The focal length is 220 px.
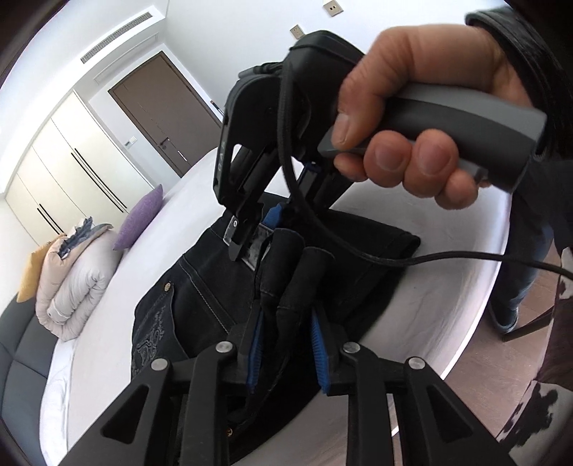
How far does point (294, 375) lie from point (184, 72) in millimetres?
3490

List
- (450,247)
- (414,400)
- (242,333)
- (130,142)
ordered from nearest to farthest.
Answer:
(414,400), (242,333), (450,247), (130,142)

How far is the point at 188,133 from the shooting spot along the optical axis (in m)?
2.480

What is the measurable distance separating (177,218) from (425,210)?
675 mm

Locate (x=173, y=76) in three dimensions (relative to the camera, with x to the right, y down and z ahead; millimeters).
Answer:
(-1564, -2378, 2072)

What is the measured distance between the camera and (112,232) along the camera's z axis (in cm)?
121.9

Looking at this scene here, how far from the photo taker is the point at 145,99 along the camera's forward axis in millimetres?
1989

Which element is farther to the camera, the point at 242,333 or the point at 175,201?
the point at 175,201

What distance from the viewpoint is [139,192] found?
2021 millimetres

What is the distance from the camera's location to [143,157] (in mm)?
2209

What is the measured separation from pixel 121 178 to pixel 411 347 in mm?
2711

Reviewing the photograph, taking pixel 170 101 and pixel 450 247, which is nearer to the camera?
pixel 450 247

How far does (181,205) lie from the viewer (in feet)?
2.420

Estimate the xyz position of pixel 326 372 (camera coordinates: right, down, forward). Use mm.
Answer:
(15, 47, 73)

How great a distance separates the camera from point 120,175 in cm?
184.4

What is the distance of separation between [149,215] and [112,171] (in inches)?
58.79

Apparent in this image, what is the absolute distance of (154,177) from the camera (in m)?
2.343

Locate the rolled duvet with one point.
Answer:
[75, 283]
